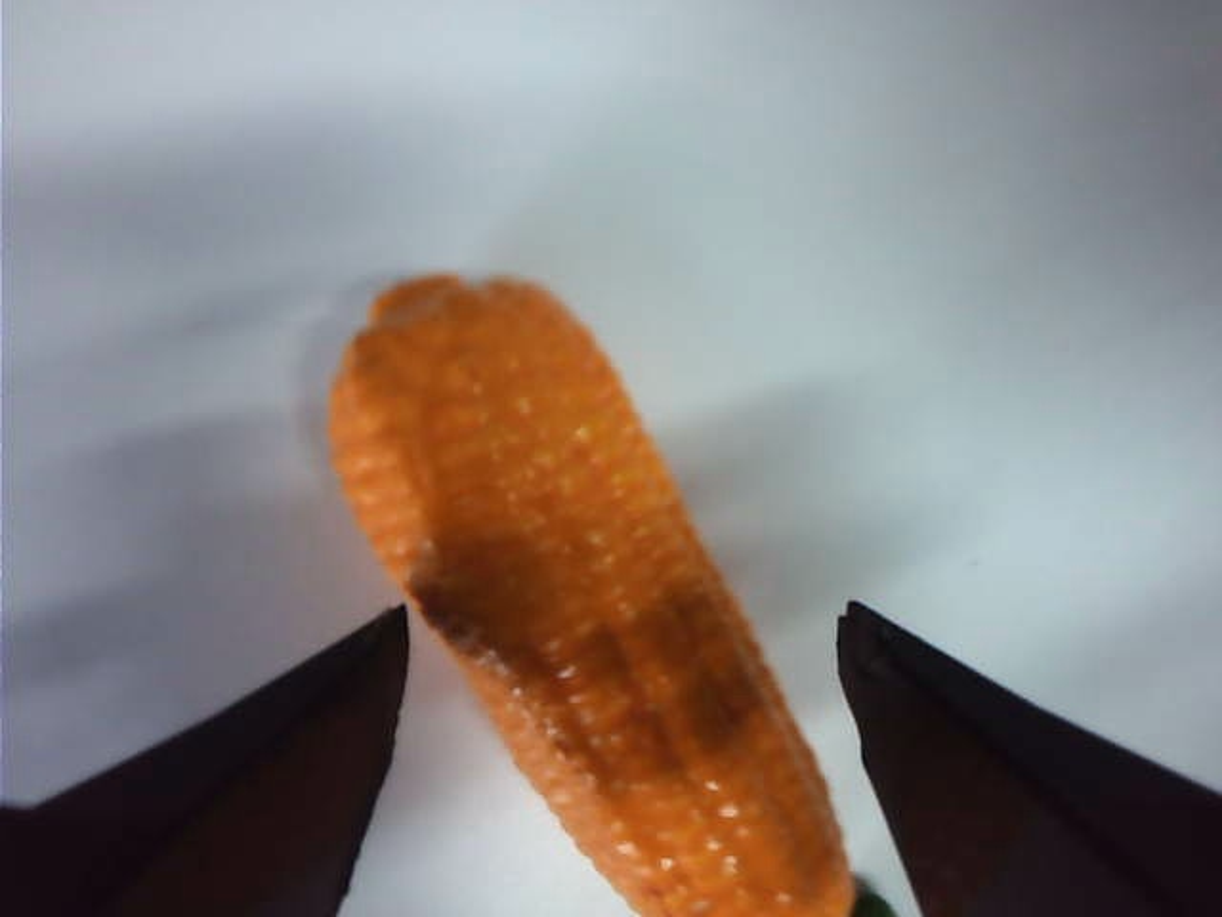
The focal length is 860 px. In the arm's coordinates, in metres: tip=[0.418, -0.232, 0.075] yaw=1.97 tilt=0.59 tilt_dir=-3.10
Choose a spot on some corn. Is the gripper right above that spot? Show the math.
Corn: pixel (575, 614)
Where the gripper would land: (623, 635)
Error right in the image ≈ -0.007 m
Error up in the image ≈ 0.003 m
Image right, in the arm's axes = (cos(yaw), sin(yaw)) = (cos(1.97), sin(1.97)) = (-0.389, 0.921)
Image up, in the arm's axes = (-sin(yaw), cos(yaw)) = (-0.921, -0.389)
Move = error right × image right + error up × image up = -0.007 × (-0.389, 0.921) + 0.003 × (-0.921, -0.389) = (0.000, -0.008) m
New position = tip + move = (0.418, -0.232) + (0.000, -0.008) = (0.418, -0.240) m
Length of the move = √(0.000² + (-0.008)²) = 0.008 m
Lined up (within 0.02 m)? 0.008 < 0.02, so yes
